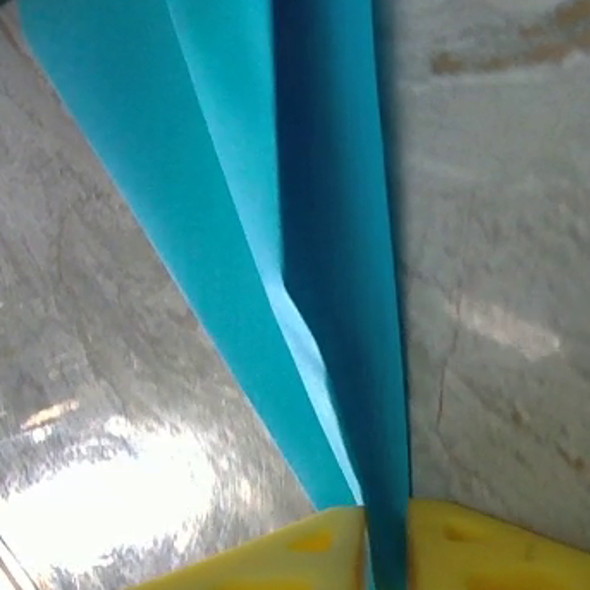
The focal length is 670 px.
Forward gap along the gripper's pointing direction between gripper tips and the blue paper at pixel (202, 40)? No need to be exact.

around 0.04 metres

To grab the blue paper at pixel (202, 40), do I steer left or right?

left

